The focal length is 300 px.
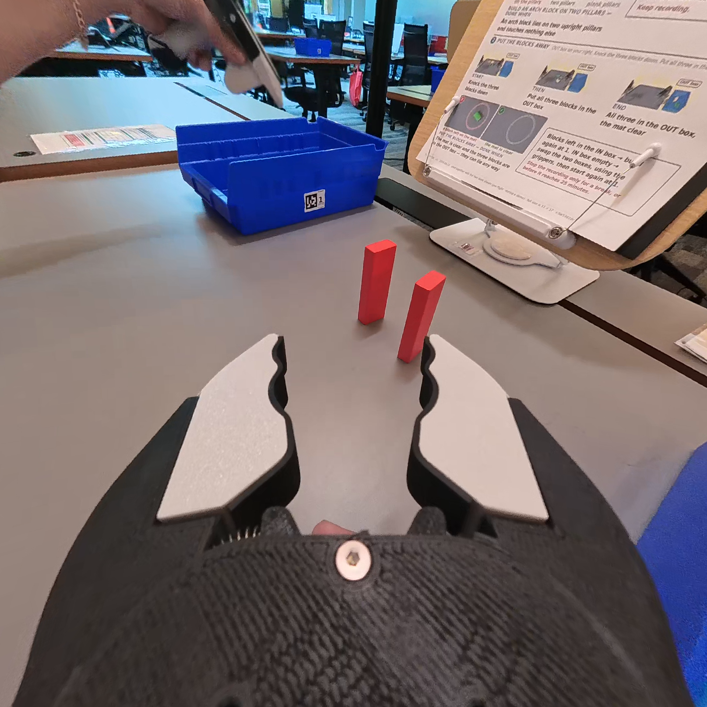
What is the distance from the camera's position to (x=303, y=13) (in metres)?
4.669

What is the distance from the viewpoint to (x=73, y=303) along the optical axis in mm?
331

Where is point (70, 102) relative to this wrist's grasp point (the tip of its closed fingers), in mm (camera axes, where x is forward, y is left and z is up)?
(757, 862, 755)

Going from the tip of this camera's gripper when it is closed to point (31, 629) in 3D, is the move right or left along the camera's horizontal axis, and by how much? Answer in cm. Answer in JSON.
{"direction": "left", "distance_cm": 17.1}

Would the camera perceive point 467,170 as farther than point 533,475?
Yes

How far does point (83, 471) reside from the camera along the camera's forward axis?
0.698 ft

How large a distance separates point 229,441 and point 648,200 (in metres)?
0.375

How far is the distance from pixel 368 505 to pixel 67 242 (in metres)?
0.526

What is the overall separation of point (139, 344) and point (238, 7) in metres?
0.382

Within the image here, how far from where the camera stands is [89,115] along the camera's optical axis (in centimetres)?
81.4

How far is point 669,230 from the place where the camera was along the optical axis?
252 mm

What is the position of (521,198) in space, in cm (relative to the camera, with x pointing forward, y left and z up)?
(32.3, -18.3, 16.9)

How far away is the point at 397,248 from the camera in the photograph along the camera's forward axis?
18.38 inches

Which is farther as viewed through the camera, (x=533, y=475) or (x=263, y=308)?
(x=263, y=308)

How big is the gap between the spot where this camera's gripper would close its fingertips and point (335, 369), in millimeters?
151

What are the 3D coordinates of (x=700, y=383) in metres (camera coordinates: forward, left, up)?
(0.312, -0.366, -0.032)

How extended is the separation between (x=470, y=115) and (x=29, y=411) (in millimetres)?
552

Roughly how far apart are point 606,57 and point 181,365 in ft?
1.628

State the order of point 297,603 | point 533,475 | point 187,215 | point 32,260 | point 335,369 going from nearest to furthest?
point 297,603
point 533,475
point 335,369
point 32,260
point 187,215

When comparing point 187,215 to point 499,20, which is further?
point 187,215

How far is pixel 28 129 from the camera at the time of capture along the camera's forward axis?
69.6cm

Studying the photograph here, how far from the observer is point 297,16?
4.701m

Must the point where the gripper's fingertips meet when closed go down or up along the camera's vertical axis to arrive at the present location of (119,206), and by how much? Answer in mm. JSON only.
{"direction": "up", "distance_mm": 240}

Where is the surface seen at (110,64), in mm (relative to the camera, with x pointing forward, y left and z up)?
(2067, 1692, 2013)

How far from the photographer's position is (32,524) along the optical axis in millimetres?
189

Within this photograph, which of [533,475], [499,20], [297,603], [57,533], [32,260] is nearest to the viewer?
[297,603]

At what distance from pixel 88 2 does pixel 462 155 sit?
16.55 inches
